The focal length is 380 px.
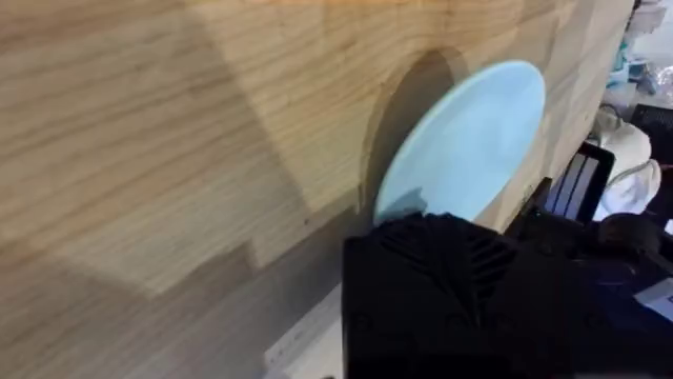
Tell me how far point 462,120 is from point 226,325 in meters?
0.13

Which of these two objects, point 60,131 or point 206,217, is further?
point 206,217

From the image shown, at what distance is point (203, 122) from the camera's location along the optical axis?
0.323ft

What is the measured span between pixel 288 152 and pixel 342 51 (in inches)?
1.56

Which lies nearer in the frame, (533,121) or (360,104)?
(360,104)

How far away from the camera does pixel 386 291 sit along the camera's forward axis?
140 mm

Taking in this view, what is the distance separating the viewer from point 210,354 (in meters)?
0.13

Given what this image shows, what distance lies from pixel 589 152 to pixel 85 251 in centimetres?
140.2

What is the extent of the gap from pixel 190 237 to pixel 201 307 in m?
0.03

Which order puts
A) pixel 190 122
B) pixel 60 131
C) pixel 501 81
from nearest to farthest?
pixel 60 131 → pixel 190 122 → pixel 501 81

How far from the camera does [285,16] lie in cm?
10.8

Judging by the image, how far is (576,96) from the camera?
54.2 centimetres

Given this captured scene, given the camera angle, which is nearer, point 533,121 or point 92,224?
point 92,224

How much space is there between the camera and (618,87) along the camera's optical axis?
1.85 m

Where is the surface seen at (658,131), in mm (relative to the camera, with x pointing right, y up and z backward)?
(1589, 304, -1870)

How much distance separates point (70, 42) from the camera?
2.82 inches

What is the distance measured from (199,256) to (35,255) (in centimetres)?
4.0

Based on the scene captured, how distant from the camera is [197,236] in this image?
10.9 centimetres

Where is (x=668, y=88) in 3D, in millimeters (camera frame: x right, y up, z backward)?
(1622, 505, -1856)

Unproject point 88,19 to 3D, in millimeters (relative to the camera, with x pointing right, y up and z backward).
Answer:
(-46, 33, -72)

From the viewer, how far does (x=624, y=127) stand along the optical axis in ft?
5.14

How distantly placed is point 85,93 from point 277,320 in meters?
0.11

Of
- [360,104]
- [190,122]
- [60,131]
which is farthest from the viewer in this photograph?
[360,104]
